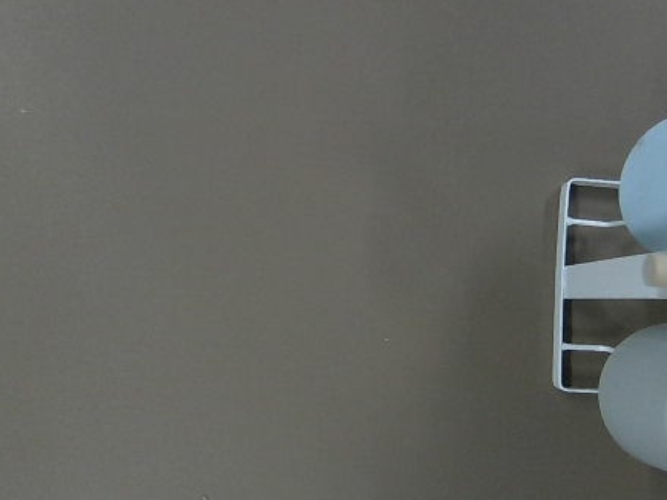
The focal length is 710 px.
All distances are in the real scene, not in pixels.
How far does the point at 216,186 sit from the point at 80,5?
0.147m

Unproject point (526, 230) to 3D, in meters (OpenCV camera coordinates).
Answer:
(0.122, -0.012, 0.446)

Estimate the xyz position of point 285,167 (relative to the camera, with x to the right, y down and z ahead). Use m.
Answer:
(-0.030, -0.052, 0.454)

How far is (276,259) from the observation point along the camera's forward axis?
450 mm

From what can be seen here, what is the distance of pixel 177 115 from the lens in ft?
1.504

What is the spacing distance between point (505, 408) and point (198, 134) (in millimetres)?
259

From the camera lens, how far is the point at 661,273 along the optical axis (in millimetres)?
273

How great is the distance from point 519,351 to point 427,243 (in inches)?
3.50

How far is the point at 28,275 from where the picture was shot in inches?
17.85

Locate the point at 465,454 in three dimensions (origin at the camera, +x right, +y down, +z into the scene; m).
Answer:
(0.082, 0.127, 0.437)

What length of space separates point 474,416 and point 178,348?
189 mm

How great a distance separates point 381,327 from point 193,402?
12.6cm

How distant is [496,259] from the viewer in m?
0.446

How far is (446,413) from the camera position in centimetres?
43.9

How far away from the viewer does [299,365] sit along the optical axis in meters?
0.444

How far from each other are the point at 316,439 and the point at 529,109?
0.247 metres

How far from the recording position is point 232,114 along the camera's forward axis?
1.501ft

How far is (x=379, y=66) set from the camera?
17.99 inches
